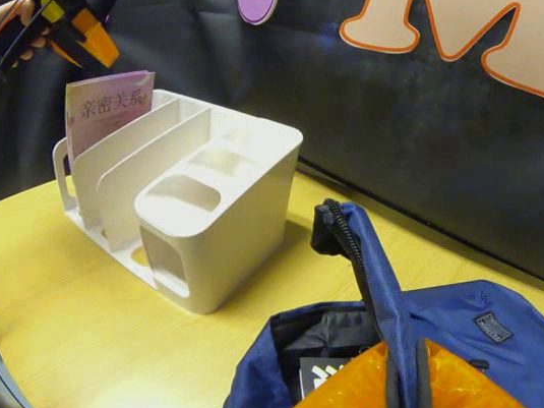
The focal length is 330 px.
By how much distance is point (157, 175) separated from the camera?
478 mm

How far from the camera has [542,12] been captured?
0.753 feet

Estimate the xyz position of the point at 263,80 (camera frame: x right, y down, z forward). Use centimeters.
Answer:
(-3.2, -26.0, 59.1)

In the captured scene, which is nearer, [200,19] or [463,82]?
[463,82]

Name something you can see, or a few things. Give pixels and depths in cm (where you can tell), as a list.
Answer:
- yellow table (94, 336)
- schoolbag (510, 346): 27.1 cm
- white bookshelf (185, 193): 38.5 cm

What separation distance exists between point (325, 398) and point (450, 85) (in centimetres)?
45.7

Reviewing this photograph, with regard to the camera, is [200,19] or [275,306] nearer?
[275,306]

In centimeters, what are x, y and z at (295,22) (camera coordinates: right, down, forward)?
(0.7, -34.3, 48.3)

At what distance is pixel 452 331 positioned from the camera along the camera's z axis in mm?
313

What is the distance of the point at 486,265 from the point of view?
1.572 ft

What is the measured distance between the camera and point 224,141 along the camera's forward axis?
0.45 m

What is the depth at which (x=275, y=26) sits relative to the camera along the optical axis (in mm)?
510

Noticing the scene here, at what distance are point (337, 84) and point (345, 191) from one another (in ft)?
0.84

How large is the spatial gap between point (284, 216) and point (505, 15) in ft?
1.48

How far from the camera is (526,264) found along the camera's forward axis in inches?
17.06

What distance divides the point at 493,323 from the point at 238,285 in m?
0.33

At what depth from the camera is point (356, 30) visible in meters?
0.43

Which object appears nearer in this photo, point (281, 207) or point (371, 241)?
point (371, 241)
